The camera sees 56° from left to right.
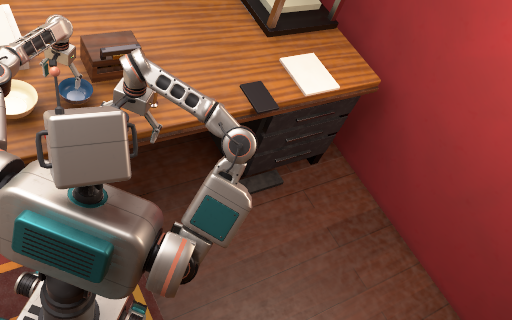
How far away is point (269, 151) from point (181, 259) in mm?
1539

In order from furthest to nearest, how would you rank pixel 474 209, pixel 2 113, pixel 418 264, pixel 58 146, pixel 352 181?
pixel 352 181 → pixel 418 264 → pixel 474 209 → pixel 2 113 → pixel 58 146

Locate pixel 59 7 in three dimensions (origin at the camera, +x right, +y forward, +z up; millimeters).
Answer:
(-907, 2231, 704)

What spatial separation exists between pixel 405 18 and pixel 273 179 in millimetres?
1181

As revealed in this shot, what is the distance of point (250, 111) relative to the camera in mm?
2203

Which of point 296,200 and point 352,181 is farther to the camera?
point 352,181

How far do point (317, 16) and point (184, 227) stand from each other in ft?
5.967

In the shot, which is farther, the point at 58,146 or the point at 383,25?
the point at 383,25

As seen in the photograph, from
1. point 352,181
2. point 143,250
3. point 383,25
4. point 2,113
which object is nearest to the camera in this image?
point 143,250

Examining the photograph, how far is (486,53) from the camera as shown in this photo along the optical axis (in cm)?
226.2

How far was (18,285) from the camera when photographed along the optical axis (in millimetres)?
1740

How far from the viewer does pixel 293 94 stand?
2326mm

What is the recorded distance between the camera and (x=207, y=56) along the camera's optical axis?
2316mm

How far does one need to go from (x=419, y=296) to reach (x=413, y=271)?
155 millimetres

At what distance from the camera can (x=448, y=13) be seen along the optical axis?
7.805 ft

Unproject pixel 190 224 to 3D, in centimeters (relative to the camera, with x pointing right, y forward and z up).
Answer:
(-17.3, 127.6, -17.0)

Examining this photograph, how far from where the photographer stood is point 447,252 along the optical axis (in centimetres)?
273.6

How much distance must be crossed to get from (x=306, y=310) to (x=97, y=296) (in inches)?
47.12

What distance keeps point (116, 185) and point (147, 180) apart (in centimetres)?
17.3

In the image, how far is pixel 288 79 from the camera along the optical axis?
2384 mm

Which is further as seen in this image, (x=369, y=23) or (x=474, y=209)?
(x=369, y=23)

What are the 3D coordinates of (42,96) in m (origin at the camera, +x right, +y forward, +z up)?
(-0.837, 1.896, 0.249)

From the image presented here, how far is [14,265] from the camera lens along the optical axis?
2.219 m
